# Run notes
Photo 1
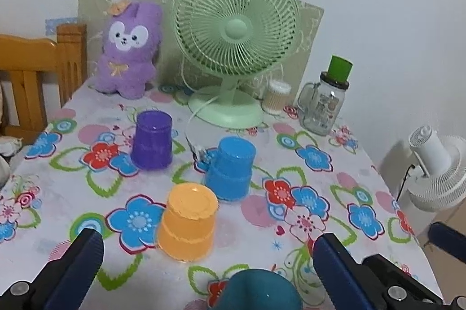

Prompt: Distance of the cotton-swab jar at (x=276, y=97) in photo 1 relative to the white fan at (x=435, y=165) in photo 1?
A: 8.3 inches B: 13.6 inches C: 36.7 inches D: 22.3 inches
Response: D

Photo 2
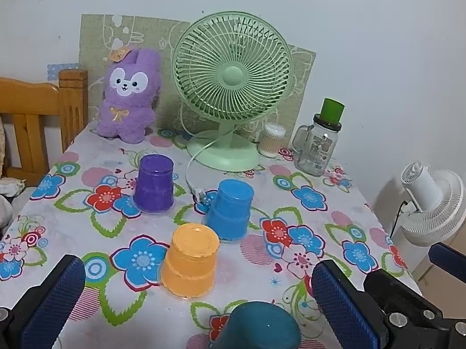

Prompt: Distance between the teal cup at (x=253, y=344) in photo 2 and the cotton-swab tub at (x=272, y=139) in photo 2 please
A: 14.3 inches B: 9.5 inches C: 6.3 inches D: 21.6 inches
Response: D

